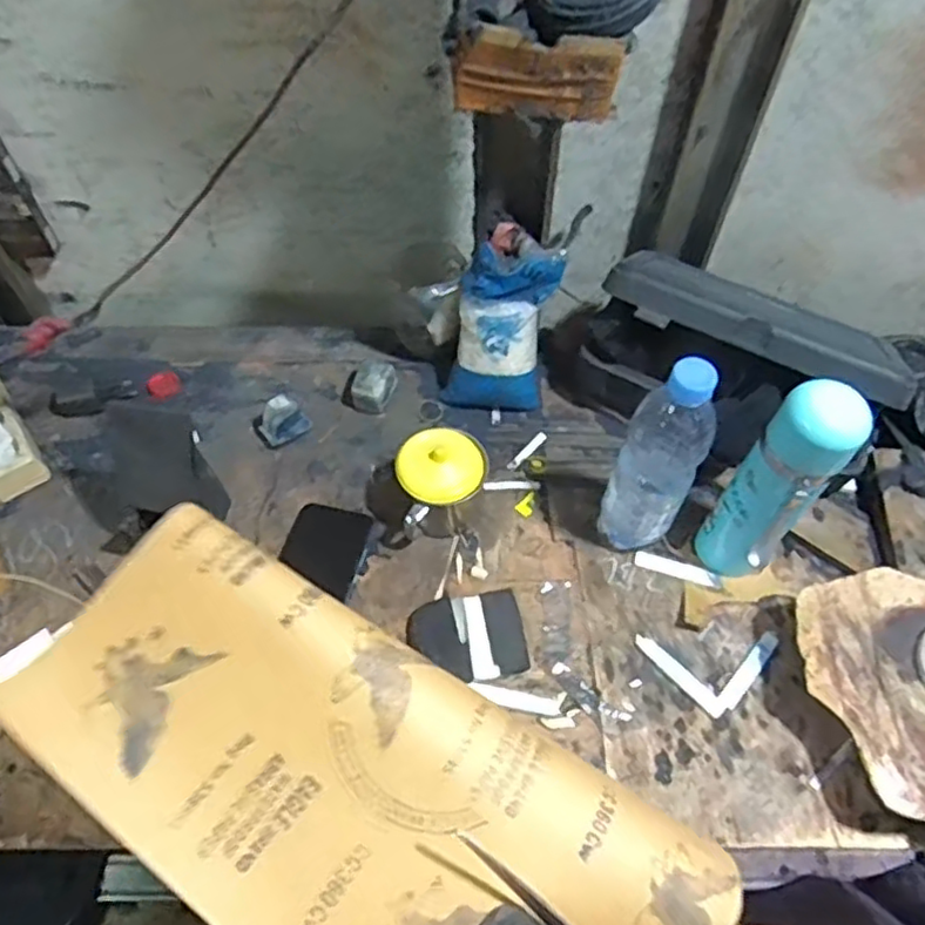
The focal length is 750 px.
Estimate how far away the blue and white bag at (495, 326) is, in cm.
78.7
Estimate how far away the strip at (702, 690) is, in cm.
66.6
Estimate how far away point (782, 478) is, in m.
0.610
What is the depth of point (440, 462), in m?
0.683
